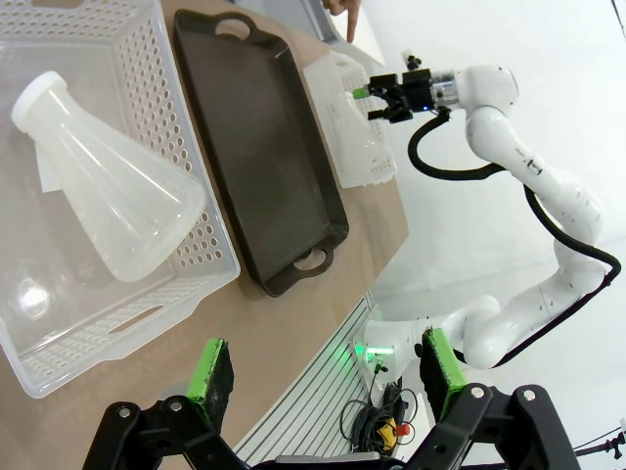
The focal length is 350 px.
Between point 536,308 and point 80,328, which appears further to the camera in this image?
point 536,308

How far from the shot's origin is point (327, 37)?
3.996ft

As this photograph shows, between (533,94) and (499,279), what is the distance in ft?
2.912

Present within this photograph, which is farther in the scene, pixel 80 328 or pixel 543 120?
pixel 543 120

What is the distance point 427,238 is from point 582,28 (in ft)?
4.194

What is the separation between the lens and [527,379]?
1.551 meters

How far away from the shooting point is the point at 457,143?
4.801 feet

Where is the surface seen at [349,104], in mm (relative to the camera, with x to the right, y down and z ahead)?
(72, -266, 660)

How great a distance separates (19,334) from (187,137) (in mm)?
217

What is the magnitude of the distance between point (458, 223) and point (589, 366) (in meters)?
1.096

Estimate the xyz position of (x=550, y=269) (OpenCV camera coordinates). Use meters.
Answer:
(1.146, 0.144, 1.442)

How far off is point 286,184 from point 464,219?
126.0cm

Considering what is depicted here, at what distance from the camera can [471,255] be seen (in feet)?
5.209

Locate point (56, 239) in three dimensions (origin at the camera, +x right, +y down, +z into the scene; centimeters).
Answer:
(-20.6, 0.0, 23.2)

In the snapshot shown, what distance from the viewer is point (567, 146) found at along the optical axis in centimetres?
124.4

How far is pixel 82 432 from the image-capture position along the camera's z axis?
0.213 meters

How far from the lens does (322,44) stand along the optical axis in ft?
2.672

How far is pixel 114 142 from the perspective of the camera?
23.0 centimetres

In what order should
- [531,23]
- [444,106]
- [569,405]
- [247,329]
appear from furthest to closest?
[569,405] > [531,23] > [444,106] > [247,329]

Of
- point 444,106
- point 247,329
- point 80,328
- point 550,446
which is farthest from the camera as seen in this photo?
point 444,106

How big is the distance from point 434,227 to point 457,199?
17.6 cm

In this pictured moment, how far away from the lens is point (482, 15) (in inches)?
47.25

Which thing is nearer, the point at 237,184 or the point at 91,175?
the point at 91,175
